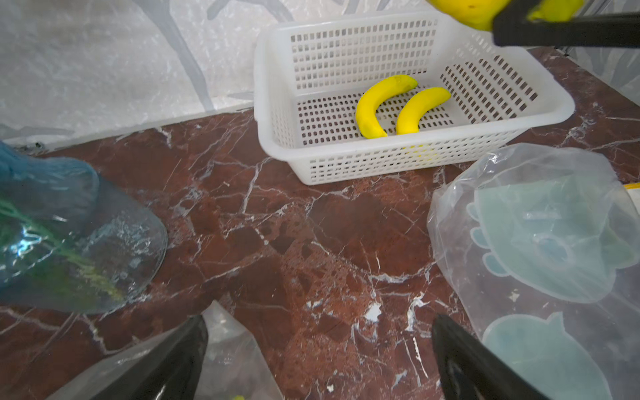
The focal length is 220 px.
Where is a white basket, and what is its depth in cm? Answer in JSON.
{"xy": [318, 61], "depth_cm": 39.0}
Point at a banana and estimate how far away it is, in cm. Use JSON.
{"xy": [396, 85], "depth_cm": 39.0}
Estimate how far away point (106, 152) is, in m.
0.378
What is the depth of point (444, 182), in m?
0.326
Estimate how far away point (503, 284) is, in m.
0.254
